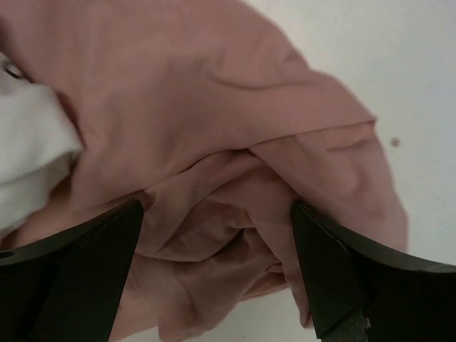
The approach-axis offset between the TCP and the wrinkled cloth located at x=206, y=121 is 0.039 m.
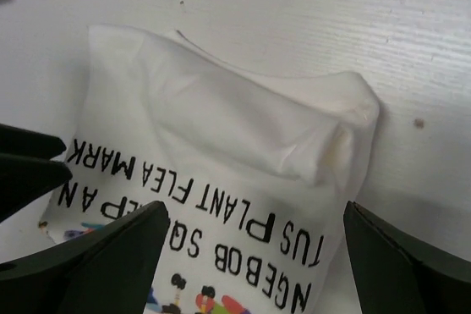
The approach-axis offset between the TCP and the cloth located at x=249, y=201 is 0.043 m.
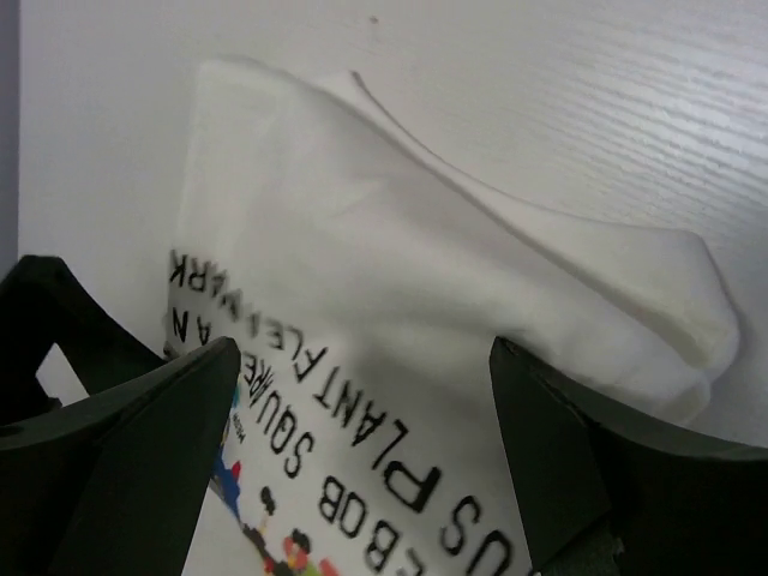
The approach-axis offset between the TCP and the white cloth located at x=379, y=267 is 0.041 m.
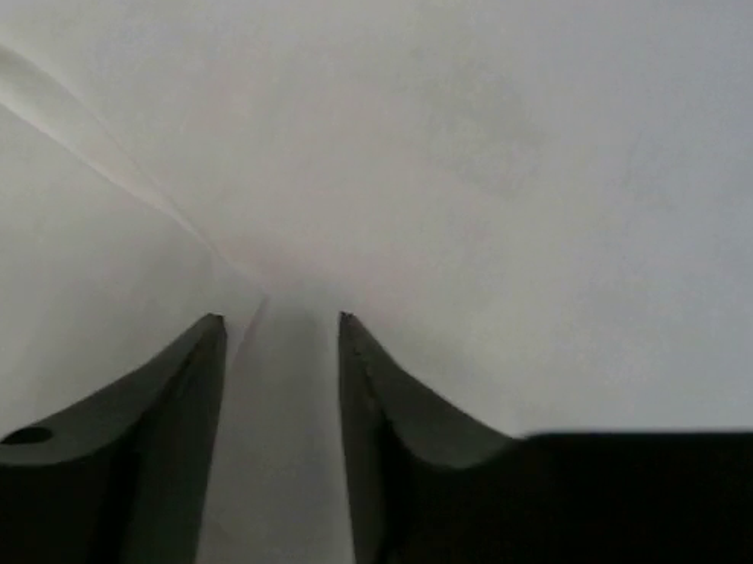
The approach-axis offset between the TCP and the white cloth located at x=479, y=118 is 0.069 m.
